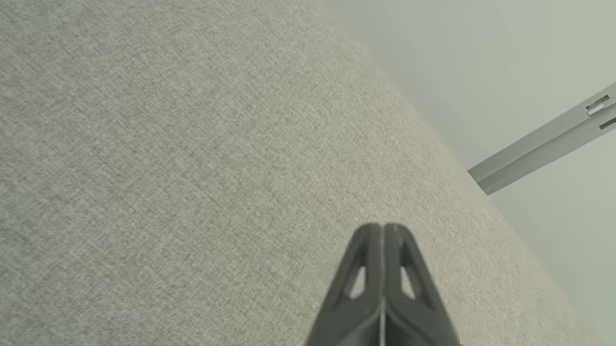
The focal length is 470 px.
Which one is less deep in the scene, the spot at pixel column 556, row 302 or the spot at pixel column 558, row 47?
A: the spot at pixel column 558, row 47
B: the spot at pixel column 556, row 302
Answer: B
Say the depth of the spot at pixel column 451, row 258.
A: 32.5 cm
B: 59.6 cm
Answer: A
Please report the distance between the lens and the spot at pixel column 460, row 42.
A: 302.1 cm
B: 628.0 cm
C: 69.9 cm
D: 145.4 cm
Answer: C
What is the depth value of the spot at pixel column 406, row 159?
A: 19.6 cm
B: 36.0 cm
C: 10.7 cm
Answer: B
